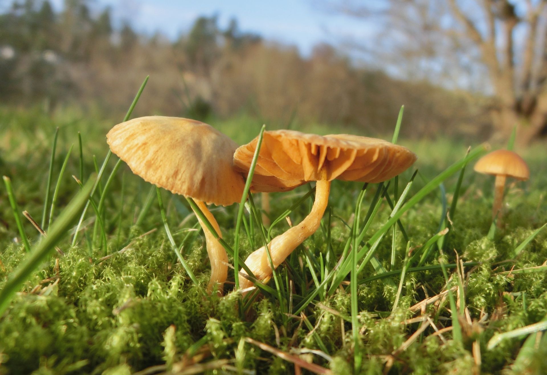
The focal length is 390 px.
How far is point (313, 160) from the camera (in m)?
0.065
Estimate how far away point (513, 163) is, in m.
0.103
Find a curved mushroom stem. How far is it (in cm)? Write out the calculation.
Location: (287, 238)
Edges: (242, 288), (329, 181)
Size in pixels = √((329 - 242)² + (288 - 181)²) = 138 px
True size ≈ 2.4 cm
Depth = focal length · true size / size in pixels = 390 · 2.4 / 138 = 6.8 cm
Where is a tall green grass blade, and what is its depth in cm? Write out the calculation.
Location: (354, 282)
Edges: (355, 372), (365, 183)
Size in pixels = √((365 - 355)² + (372 - 183)²) = 189 px
True size ≈ 2.8 cm
Depth = focal length · true size / size in pixels = 390 · 2.8 / 189 = 5.8 cm
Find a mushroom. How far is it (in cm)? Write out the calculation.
Location: (317, 166)
Edges: (242, 270), (383, 140)
Size in pixels = √((383 - 242)² + (270 - 140)²) = 192 px
True size ≈ 3.2 cm
Depth = focal length · true size / size in pixels = 390 · 3.2 / 192 = 6.5 cm
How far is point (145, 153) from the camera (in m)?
0.062
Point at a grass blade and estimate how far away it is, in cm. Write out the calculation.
Location: (106, 161)
Edges: (72, 245), (148, 75)
Size in pixels = √((148 - 72)² + (245 - 75)²) = 186 px
True size ≈ 3.5 cm
Depth = focal length · true size / size in pixels = 390 · 3.5 / 186 = 7.3 cm
